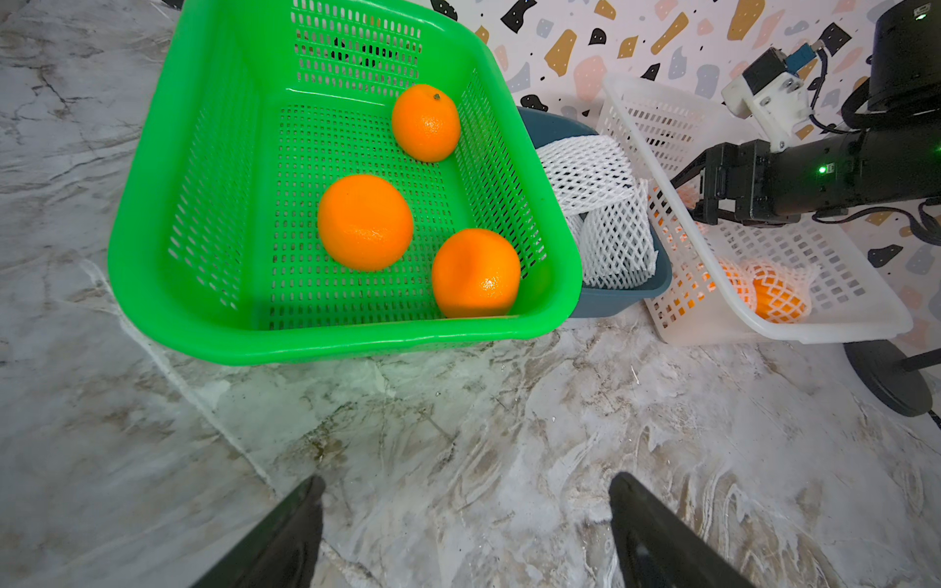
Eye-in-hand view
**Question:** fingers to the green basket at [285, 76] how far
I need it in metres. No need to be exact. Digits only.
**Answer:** 0.42

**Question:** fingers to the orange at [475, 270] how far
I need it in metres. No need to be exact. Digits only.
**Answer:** 0.16

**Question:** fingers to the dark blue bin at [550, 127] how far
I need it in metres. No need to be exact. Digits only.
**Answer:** 0.40

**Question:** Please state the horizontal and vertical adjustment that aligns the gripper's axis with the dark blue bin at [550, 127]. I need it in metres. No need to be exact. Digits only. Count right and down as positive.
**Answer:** [0.10, -0.09]

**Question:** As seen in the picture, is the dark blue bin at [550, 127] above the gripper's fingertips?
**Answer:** yes

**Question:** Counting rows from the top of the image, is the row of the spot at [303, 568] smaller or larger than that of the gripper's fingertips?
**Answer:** larger

